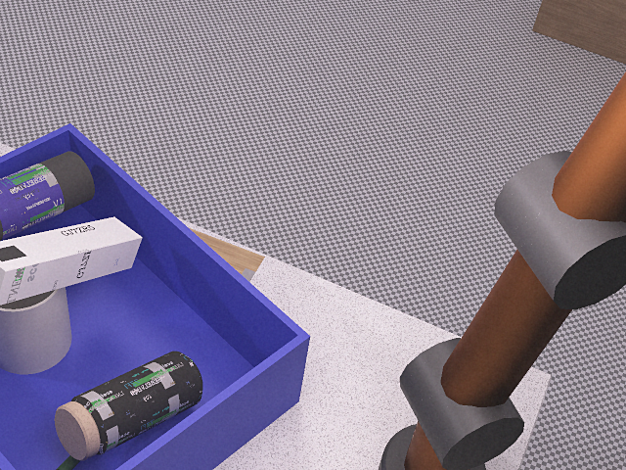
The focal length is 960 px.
1. depth check: the box located at (51, 259) vs point (435, 323), which is farther
Tell me briefly.
That would be point (435, 323).
2. Can you tell how far the jar located at (128, 405) is from the camera in metres? Roughly is fine. Tell me briefly.
It's roughly 0.93 metres from the lens.
3. distance the jar located at (128, 405) and the box located at (51, 259)
Give it in metres. Roughly is fine. Tell me briefly.
That's roughly 0.16 metres.
4. Depth reading at point (100, 223) in metres? Roughly is fine. Tell me briefly.
Approximately 1.01 metres.
5. How far from the camera would you say point (521, 159) is in metres? Roughly is fine. Tell me briefly.
It's roughly 2.45 metres from the lens.
6. How far away does point (300, 385) sit from the point where this was shot in metres? Roughly is fine. Tell me briefly.
About 1.02 metres from the camera.
7. What's the 3D distance point (435, 323) to point (300, 385) in metres? Roughly is fine. Tell me briefly.
Around 1.08 metres, point to point.
8. What is the distance between point (59, 427) and point (603, 295), measured point to point in metres? Roughly is fine. Tell me briefly.
I'd say 0.53 metres.
